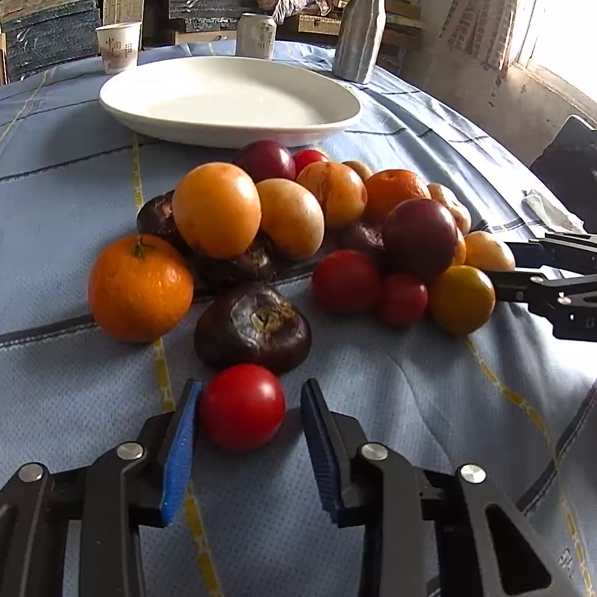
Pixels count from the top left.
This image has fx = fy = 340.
Find the true width of the red tomato at (242, 405). Use m.
around 0.029 metres

I'm trying to figure out if the red tomato at (242, 405) or the silver bottle at (362, 30) is closer to the camera. Which?
the red tomato

What's the distance to the white plate at (211, 101) from the camera position, in m?
around 0.304 metres

